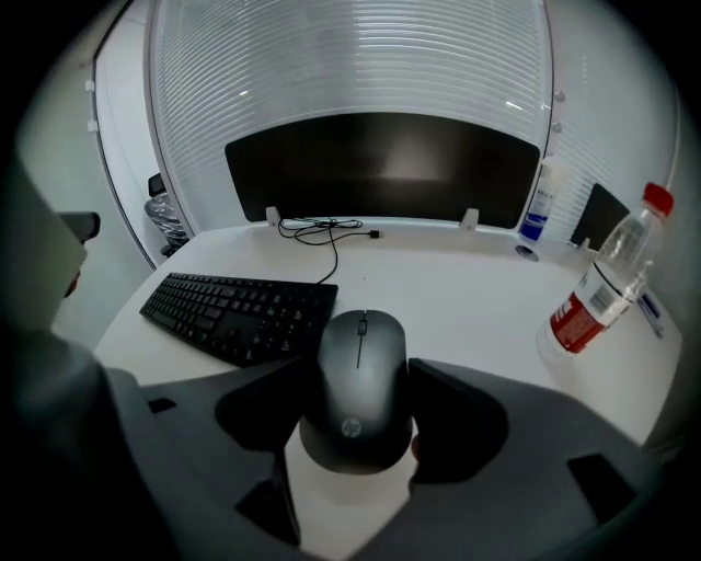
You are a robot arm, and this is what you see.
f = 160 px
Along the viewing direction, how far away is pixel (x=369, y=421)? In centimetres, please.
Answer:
6.7 centimetres
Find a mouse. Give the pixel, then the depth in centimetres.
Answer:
(x=358, y=378), 8.3 centimetres
